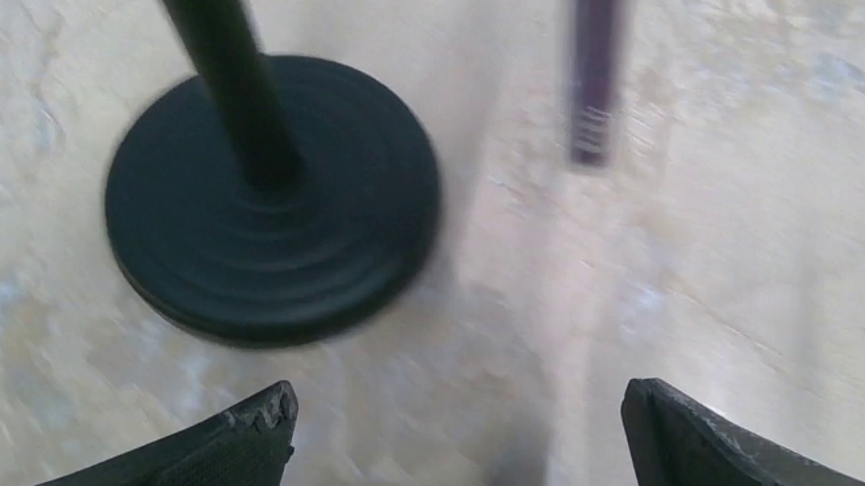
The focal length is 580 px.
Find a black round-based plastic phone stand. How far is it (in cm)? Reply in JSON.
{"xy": [271, 201], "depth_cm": 19.4}
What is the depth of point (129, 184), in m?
0.193
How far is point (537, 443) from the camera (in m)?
0.185
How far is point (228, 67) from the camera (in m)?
0.151
